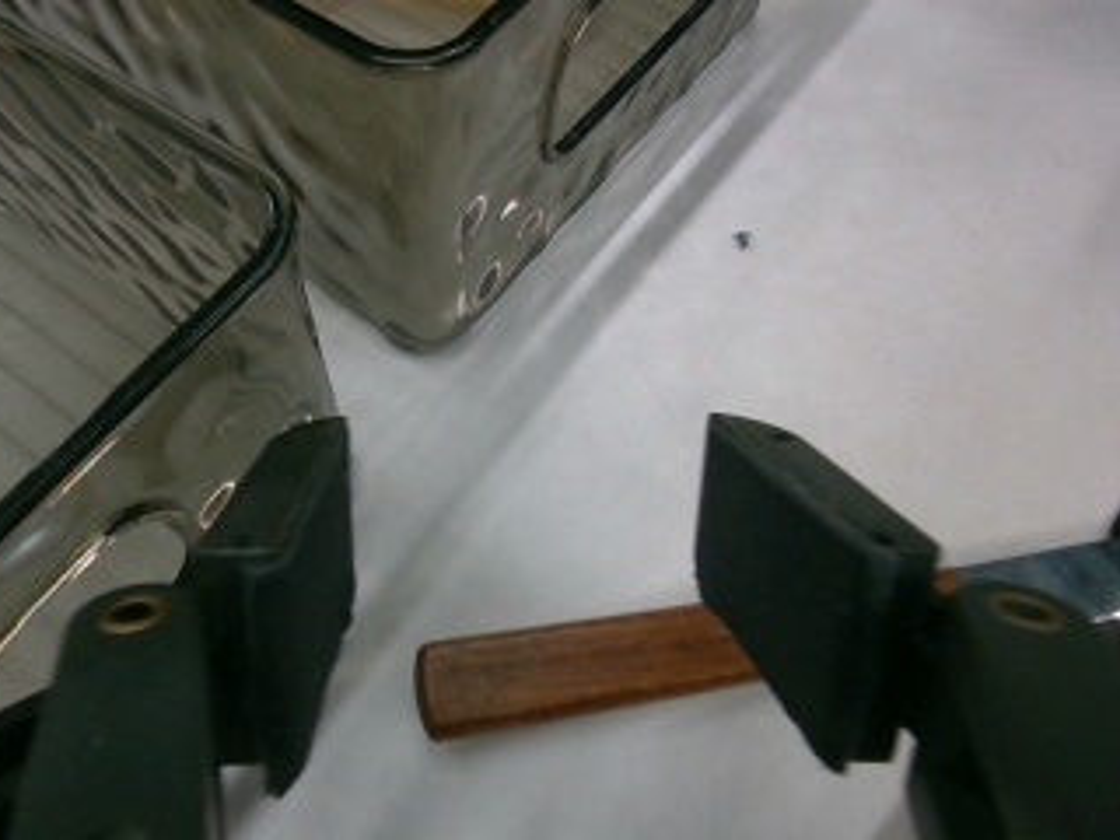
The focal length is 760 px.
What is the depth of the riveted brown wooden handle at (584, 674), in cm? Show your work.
True size ≈ 1.4 cm
Opposite edges: (577, 626), (591, 712)
Size in the image = √((591 - 577)² + (712 - 626)²) = 87 px
Depth = focal length · true size / size in the image = 760 · 1.4 / 87 = 12.2 cm
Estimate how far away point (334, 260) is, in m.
0.153
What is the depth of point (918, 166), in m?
0.191
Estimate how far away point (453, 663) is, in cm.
12.9
